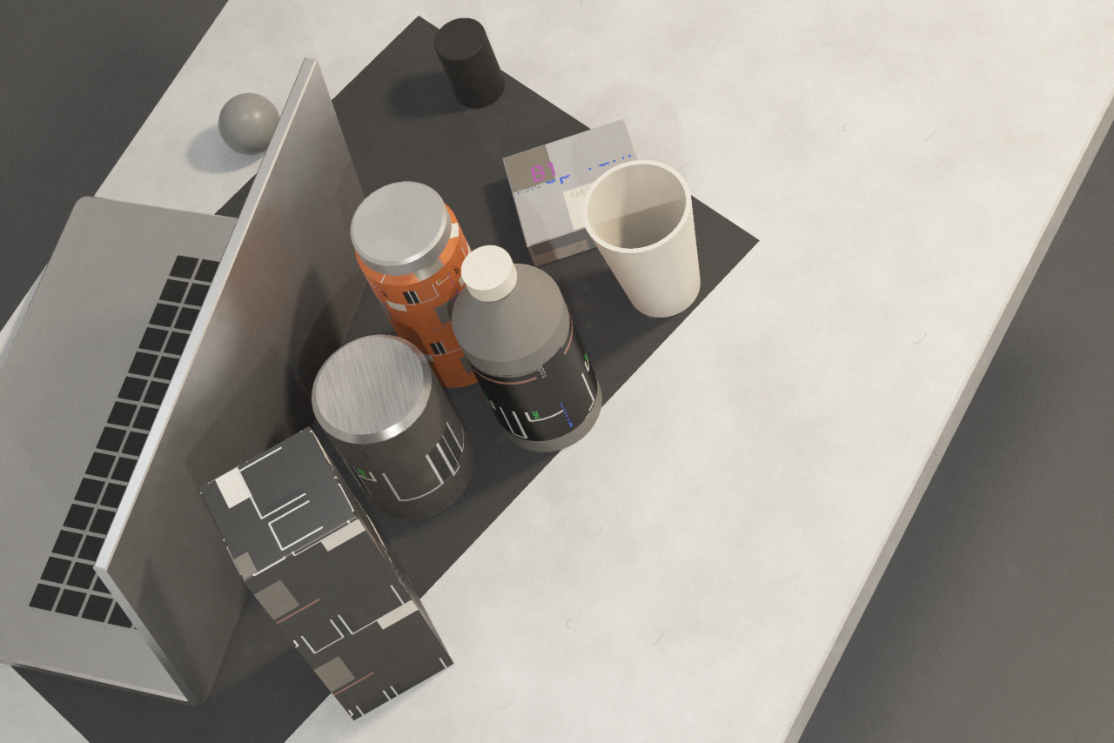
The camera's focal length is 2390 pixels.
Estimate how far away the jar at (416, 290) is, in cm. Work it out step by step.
Physical size ~ 5.4 cm
Edges: (383, 307), (460, 269)
Apparent size = sqrt((460 - 383)**2 + (307 - 269)**2) = 86 px
Depth = focal length * physical size / apparent size = 2390 * 5.4 / 86 = 150.1 cm
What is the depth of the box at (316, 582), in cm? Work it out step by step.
Physical size ~ 7.3 cm
Edges: (269, 613), (382, 539)
Apparent size = sqrt((382 - 269)**2 + (613 - 539)**2) = 135 px
Depth = focal length * physical size / apparent size = 2390 * 7.3 / 135 = 129.2 cm
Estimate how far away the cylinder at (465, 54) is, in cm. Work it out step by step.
Physical size ~ 6.4 cm
Edges: (451, 20), (488, 105)
Apparent size = sqrt((488 - 451)**2 + (105 - 20)**2) = 93 px
Depth = focal length * physical size / apparent size = 2390 * 6.4 / 93 = 164.5 cm
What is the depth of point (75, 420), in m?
1.569
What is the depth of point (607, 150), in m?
1.565
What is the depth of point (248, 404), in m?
1.420
